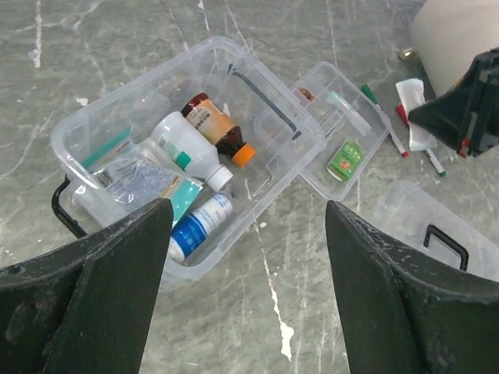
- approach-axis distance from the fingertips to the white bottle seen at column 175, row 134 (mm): 205
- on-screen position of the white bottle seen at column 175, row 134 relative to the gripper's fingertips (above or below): above
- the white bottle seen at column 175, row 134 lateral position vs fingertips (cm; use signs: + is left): 10.1
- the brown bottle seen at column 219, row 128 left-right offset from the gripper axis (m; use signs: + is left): 0.055
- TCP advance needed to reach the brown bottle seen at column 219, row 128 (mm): 229
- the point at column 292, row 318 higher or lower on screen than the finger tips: lower
